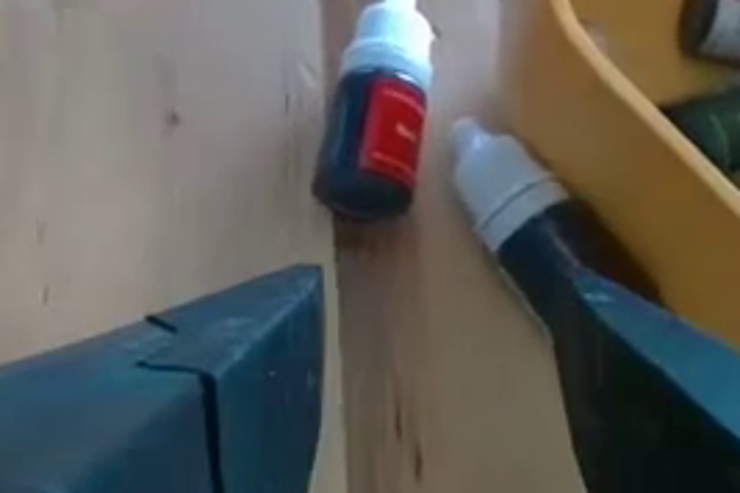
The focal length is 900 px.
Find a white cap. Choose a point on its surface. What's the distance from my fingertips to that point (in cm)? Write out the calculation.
Where the fingertips would meet: at (450, 303), depth: about 10.9 cm
White cap: at (394, 37), depth: about 17.2 cm
Ahead = object depth - fingertip depth = 17.2 - 10.9 = 6.3 cm
Right of the fingertips: about -0.5 cm
Down from the fingertips: about -4.0 cm
Straight-line distance = sqrt(ahead^2 + right^2 + down^2) = sqrt(6.3^2 + (-0.5)^2 + (-4.0)^2) = 7.5 cm
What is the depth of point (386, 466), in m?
0.149
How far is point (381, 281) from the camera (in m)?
0.166
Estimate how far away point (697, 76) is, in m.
0.186
